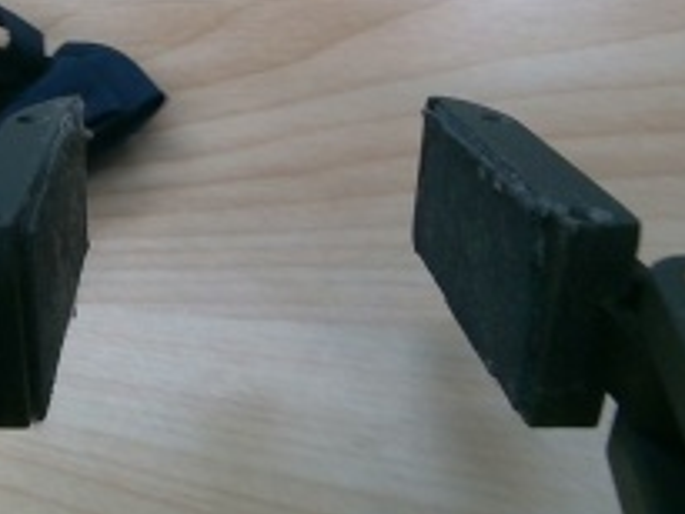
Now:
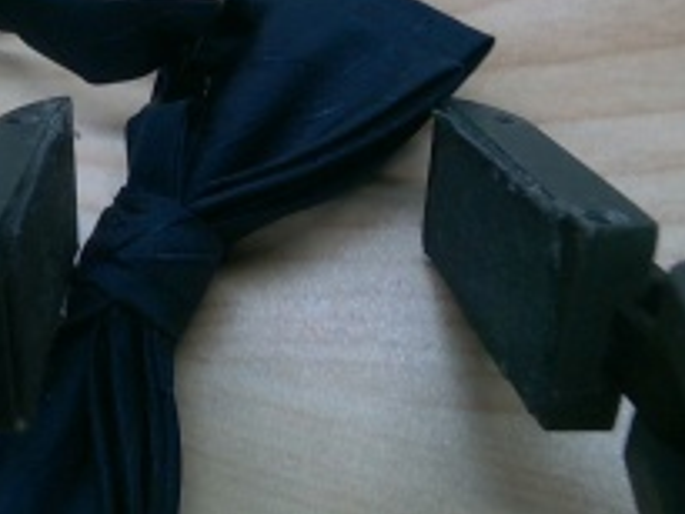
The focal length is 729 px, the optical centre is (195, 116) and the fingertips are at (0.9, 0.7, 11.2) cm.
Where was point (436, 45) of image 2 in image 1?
[118, 90]
